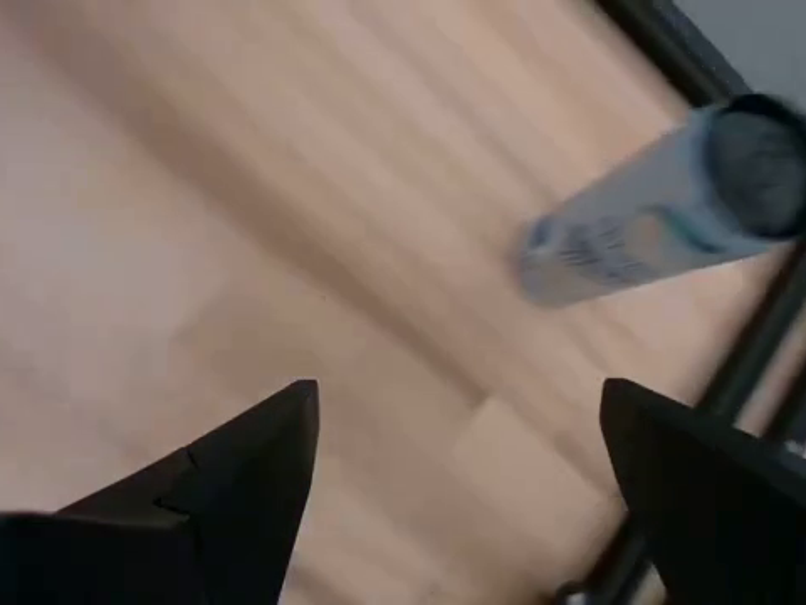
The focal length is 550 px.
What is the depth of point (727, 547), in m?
0.07
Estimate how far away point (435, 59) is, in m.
0.33
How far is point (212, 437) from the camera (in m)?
0.08
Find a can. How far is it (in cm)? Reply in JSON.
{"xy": [709, 199], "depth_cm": 18.7}
